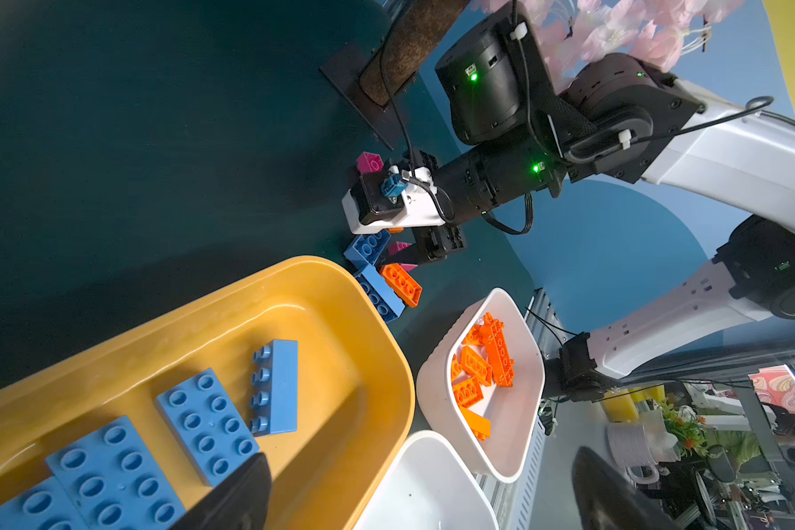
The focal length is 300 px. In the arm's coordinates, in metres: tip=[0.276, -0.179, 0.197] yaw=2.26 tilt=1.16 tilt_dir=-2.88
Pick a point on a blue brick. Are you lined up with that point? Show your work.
Blue brick: pixel (197, 408)
Going straight down, the gripper lands at: (231, 473)
Offset right in the picture: about -0.035 m
Offset up in the picture: about 0.034 m
Picture right, in the arm's axes = (cos(yaw), sin(yaw)) = (cos(2.26), sin(2.26)) = (-0.636, 0.772)
Picture up, in the arm's axes = (-sin(yaw), cos(yaw)) = (-0.772, -0.636)
Move = offset right * picture right + offset up * picture up = -0.035 * (-0.636, 0.772) + 0.034 * (-0.772, -0.636) = (-0.004, -0.049) m
Goal = tip + move = (0.276, -0.179) + (-0.004, -0.049) = (0.272, -0.228) m
Distance to move = sqrt((-0.004)^2 + (-0.049)^2) = 0.049 m
Lined up (within 0.02 m)? 0.049 >= 0.02, so no
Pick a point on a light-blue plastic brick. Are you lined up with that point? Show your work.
Light-blue plastic brick: pixel (274, 401)
Going straight down, the gripper lands at: (231, 473)
Offset right in the picture: about 0.009 m
Offset up in the picture: about 0.042 m
Picture right, in the arm's axes = (cos(yaw), sin(yaw)) = (cos(2.26), sin(2.26)) = (-0.636, 0.772)
Picture up, in the arm's axes = (-sin(yaw), cos(yaw)) = (-0.772, -0.636)
Move = offset right * picture right + offset up * picture up = 0.009 * (-0.636, 0.772) + 0.042 * (-0.772, -0.636) = (-0.038, -0.020) m
Goal = tip + move = (0.276, -0.179) + (-0.038, -0.020) = (0.238, -0.199) m
Distance to move = sqrt((-0.038)^2 + (-0.020)^2) = 0.043 m
Lined up (within 0.02 m)? 0.043 >= 0.02, so no
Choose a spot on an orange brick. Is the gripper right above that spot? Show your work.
Orange brick: pixel (398, 275)
Going straight down, the gripper lands at: (231, 473)
Offset right in the picture: about 0.137 m
Offset up in the picture: about 0.206 m
Picture right, in the arm's axes = (cos(yaw), sin(yaw)) = (cos(2.26), sin(2.26)) = (-0.636, 0.772)
Picture up, in the arm's axes = (-sin(yaw), cos(yaw)) = (-0.772, -0.636)
Move = offset right * picture right + offset up * picture up = 0.137 * (-0.636, 0.772) + 0.206 * (-0.772, -0.636) = (-0.246, -0.025) m
Goal = tip + move = (0.276, -0.179) + (-0.246, -0.025) = (0.030, -0.204) m
Distance to move = sqrt((-0.246)^2 + (-0.025)^2) = 0.247 m
Lined up (within 0.02 m)? 0.247 >= 0.02, so no
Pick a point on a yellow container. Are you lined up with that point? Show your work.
Yellow container: pixel (304, 302)
Going straight down, the gripper lands at: (231, 473)
Offset right in the picture: about 0.024 m
Offset up in the picture: about 0.128 m
Picture right, in the arm's axes = (cos(yaw), sin(yaw)) = (cos(2.26), sin(2.26)) = (-0.636, 0.772)
Picture up, in the arm's axes = (-sin(yaw), cos(yaw)) = (-0.772, -0.636)
Move = offset right * picture right + offset up * picture up = 0.024 * (-0.636, 0.772) + 0.128 * (-0.772, -0.636) = (-0.114, -0.063) m
Goal = tip + move = (0.276, -0.179) + (-0.114, -0.063) = (0.162, -0.242) m
Distance to move = sqrt((-0.114)^2 + (-0.063)^2) = 0.130 m
Lined up (within 0.02 m)? 0.130 >= 0.02, so no
